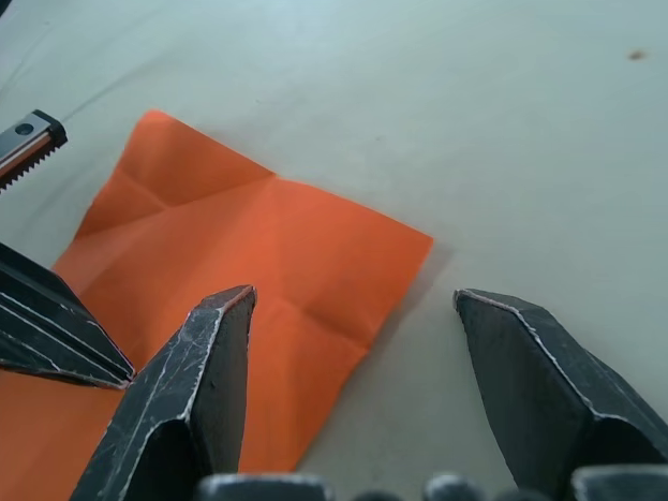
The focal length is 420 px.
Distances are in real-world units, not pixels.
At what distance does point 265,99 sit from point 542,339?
165 millimetres

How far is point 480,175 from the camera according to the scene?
132 millimetres

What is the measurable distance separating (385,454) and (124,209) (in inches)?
5.46

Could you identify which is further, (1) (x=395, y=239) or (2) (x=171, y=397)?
(1) (x=395, y=239)

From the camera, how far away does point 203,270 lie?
0.14 meters

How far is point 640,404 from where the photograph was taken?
0.06 m

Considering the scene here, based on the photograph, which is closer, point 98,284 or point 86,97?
point 98,284

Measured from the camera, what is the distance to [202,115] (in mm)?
207

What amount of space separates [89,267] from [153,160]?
5.0cm

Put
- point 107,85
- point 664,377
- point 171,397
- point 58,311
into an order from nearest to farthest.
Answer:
1. point 171,397
2. point 664,377
3. point 58,311
4. point 107,85

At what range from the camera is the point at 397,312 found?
0.375 feet

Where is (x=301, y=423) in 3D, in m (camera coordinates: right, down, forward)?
(-0.008, 0.043, 0.104)

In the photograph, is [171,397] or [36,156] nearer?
[171,397]

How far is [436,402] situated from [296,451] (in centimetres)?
3.6

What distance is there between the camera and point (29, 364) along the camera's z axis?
0.11 m

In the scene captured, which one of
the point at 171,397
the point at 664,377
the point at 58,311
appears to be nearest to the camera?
the point at 171,397

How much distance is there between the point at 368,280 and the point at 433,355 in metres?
0.03

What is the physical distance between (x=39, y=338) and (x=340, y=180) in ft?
0.34

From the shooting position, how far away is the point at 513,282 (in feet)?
0.36

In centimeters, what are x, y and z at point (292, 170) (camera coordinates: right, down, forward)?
(-1.6, -3.1, 16.3)

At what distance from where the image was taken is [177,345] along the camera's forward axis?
70 millimetres

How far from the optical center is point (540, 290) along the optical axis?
4.25 inches

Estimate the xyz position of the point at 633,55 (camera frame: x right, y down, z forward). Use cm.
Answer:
(10.0, -6.6, 13.9)
